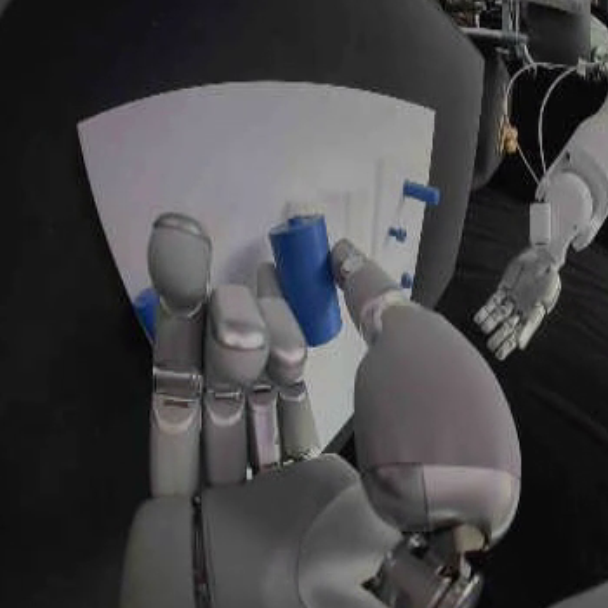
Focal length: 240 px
Query: Verify: the surface at <417, 77> has smaller depth from the camera than the surface at <251, 198>. Yes or no?
Result: No
Query: Let me know the depth of the surface at <482, 207>. I need it in inches. Digits only.
Result: 68.0
Query: What depth does the camera see the surface at <478, 301> at, in inches? Digits only.
Result: 40.4
Query: From where this photo was taken, how far away is the surface at <502, 132>, in inches? Digits only.
Result: 42.9
Query: How far back from the lens is the surface at <341, 91>, in inches? Digits only.
Result: 6.5
